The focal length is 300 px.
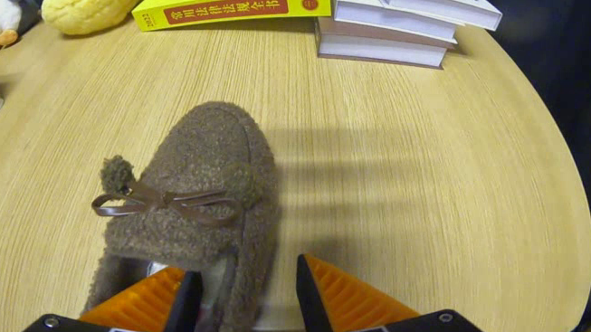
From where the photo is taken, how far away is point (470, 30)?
36.8 centimetres

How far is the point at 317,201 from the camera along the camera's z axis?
210 millimetres

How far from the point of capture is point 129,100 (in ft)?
0.852

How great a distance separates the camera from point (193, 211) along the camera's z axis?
133 millimetres

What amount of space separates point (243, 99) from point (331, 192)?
12.6cm

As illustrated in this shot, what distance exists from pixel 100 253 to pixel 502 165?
34.6 centimetres

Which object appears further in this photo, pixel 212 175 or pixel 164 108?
pixel 164 108

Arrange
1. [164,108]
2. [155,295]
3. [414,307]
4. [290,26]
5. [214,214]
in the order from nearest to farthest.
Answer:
[155,295], [214,214], [414,307], [164,108], [290,26]

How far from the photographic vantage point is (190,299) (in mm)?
106

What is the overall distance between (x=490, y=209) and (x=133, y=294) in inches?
9.90

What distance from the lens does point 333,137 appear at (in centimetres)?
23.9

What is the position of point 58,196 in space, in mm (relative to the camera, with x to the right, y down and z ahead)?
(-203, 37, 198)

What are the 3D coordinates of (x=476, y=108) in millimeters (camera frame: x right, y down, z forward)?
(192, -63, 265)

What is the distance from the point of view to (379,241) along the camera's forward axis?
0.195 m

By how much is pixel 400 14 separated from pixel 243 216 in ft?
0.916

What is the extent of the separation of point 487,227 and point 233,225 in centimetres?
19.5

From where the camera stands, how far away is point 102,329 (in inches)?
2.55

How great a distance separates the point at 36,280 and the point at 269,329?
7.43 inches

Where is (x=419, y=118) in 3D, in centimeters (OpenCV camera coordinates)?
(11.5, -4.6, 25.3)

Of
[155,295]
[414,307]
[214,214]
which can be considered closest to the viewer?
[155,295]

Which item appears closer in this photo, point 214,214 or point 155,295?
point 155,295

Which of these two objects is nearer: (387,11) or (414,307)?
(414,307)

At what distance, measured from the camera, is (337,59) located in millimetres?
297
